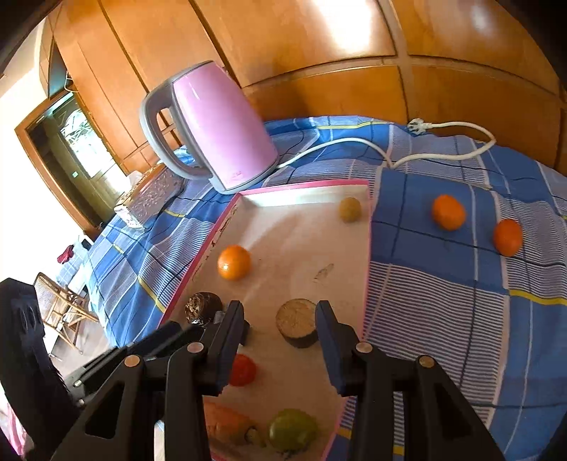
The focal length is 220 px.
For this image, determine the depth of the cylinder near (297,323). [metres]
0.155 metres
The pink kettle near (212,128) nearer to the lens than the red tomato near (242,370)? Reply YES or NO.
NO
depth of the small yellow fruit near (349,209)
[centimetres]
22.7 centimetres
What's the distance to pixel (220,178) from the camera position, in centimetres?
36.2 centimetres
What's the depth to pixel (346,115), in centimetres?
38.0 centimetres
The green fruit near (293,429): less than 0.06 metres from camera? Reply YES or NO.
NO
